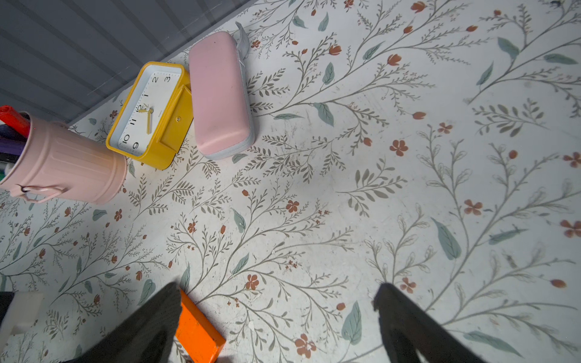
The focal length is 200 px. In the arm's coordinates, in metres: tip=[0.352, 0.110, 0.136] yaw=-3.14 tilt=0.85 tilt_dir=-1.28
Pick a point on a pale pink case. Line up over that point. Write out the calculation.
Pale pink case: pixel (222, 117)
Spot straight below the gripper: (321, 273)
Gap right in the image ≈ -0.102 m
Gap up in the image ≈ 0.161 m
Image right, in the arm's axes = (cos(yaw), sin(yaw)) = (cos(-3.14), sin(-3.14)) = (-1.000, -0.002)
Image up, in the arm's axes = (-sin(yaw), cos(yaw)) = (0.002, -1.000)
Move = gap right × image right + gap up × image up = -0.102 × (-1.000, -0.002) + 0.161 × (0.002, -1.000) = (0.102, -0.161) m
New position = tip + move = (0.352, 0.110) + (0.102, -0.161) = (0.454, -0.051) m
Length of the move = √(0.102² + (-0.161)²) = 0.191 m
Lined up before the move (within 0.02 m)? 0.191 ≥ 0.02, so no
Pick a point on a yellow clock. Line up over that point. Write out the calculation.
Yellow clock: pixel (152, 124)
Spot straight below the gripper: (321, 273)
Gap right in the image ≈ -0.232 m
Gap up in the image ≈ 0.185 m
Image right, in the arm's axes = (cos(yaw), sin(yaw)) = (cos(-3.14), sin(-3.14)) = (-1.000, -0.002)
Image up, in the arm's axes = (-sin(yaw), cos(yaw)) = (0.002, -1.000)
Move = gap right × image right + gap up × image up = -0.232 × (-1.000, -0.002) + 0.185 × (0.002, -1.000) = (0.232, -0.185) m
New position = tip + move = (0.352, 0.110) + (0.232, -0.185) = (0.584, -0.075) m
Length of the move = √(0.232² + (-0.185)²) = 0.297 m
Lined up before the move (within 0.02 m)? 0.297 ≥ 0.02, so no
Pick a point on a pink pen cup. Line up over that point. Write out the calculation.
Pink pen cup: pixel (65, 167)
Spot straight below the gripper: (321, 273)
Gap right in the image ≈ -0.311 m
Gap up in the image ≈ 0.113 m
Image right, in the arm's axes = (cos(yaw), sin(yaw)) = (cos(-3.14), sin(-3.14)) = (-1.000, -0.002)
Image up, in the arm's axes = (-sin(yaw), cos(yaw)) = (0.002, -1.000)
Move = gap right × image right + gap up × image up = -0.311 × (-1.000, -0.002) + 0.113 × (0.002, -1.000) = (0.311, -0.112) m
New position = tip + move = (0.352, 0.110) + (0.311, -0.112) = (0.663, -0.002) m
Length of the move = √(0.311² + (-0.112)²) = 0.331 m
Lined up before the move (within 0.02 m)? 0.331 ≥ 0.02, so no
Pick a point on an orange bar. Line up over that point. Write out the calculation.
Orange bar: pixel (202, 342)
Spot straight below the gripper: (321, 273)
Gap right in the image ≈ -0.124 m
Gap up in the image ≈ -0.065 m
Image right, in the arm's axes = (cos(yaw), sin(yaw)) = (cos(-3.14), sin(-3.14)) = (-1.000, -0.002)
Image up, in the arm's axes = (-sin(yaw), cos(yaw)) = (0.002, -1.000)
Move = gap right × image right + gap up × image up = -0.124 × (-1.000, -0.002) + (-0.065) × (0.002, -1.000) = (0.124, 0.065) m
New position = tip + move = (0.352, 0.110) + (0.124, 0.065) = (0.476, 0.175) m
Length of the move = √(0.124² + 0.065²) = 0.140 m
Lined up before the move (within 0.02 m)? 0.140 ≥ 0.02, so no
